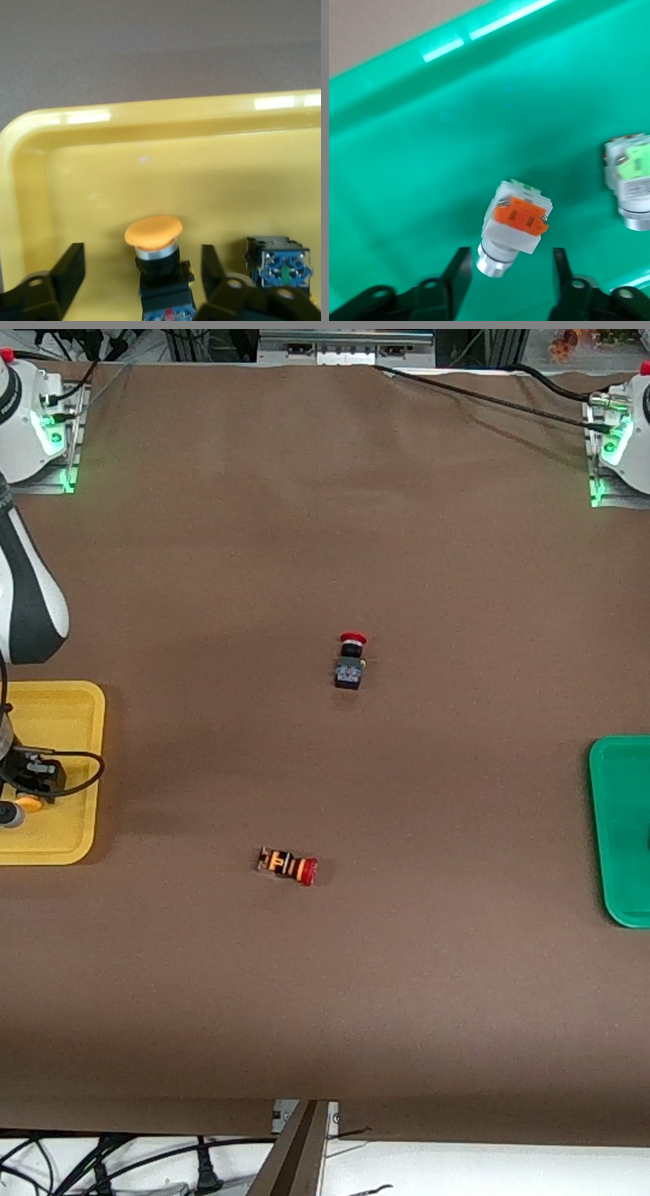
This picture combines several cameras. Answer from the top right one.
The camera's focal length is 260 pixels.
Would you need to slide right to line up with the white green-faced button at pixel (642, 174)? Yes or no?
yes
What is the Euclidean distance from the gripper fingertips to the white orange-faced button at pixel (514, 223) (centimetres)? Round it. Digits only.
3
